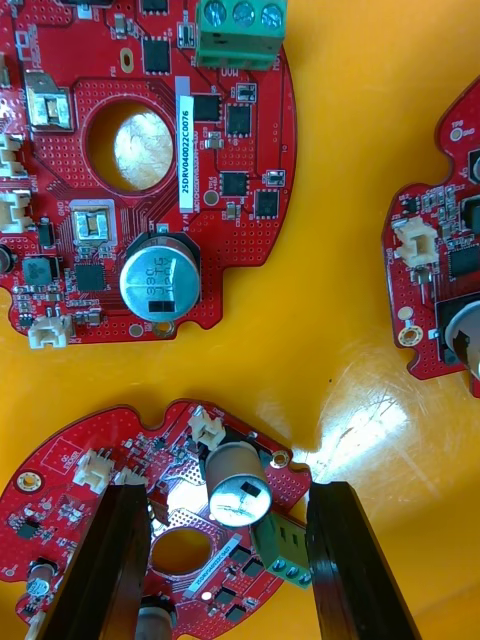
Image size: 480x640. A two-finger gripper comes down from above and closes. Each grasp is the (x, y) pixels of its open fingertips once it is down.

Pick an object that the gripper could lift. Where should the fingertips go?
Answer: [[162, 477], [298, 439]]

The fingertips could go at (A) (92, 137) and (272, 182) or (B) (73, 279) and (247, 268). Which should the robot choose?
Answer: B

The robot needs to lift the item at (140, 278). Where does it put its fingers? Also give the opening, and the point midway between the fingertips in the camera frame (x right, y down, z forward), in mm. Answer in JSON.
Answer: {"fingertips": [[74, 255], [243, 291]], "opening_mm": 39, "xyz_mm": [-16, -8, 90]}

